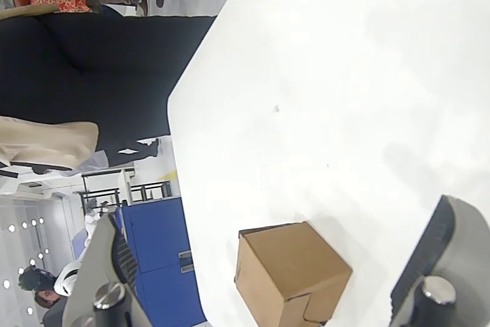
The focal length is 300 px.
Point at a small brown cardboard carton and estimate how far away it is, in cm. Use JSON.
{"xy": [290, 280], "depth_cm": 26.1}
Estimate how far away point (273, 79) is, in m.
0.34
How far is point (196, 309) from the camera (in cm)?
136.7
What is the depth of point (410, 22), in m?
0.20
